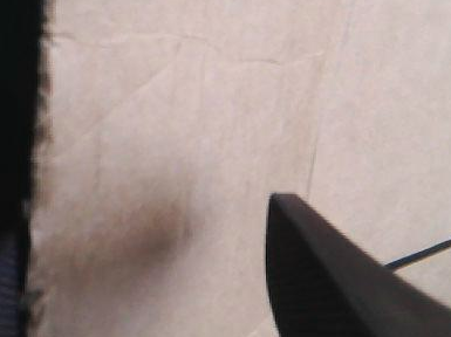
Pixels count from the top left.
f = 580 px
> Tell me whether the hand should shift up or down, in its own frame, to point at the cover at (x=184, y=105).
Shift up.
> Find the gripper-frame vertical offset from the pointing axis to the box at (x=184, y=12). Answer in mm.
It's 44 mm up.
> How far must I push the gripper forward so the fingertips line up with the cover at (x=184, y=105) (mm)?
Around 18 mm to go.
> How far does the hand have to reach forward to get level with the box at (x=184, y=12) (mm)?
Around 18 mm forward.
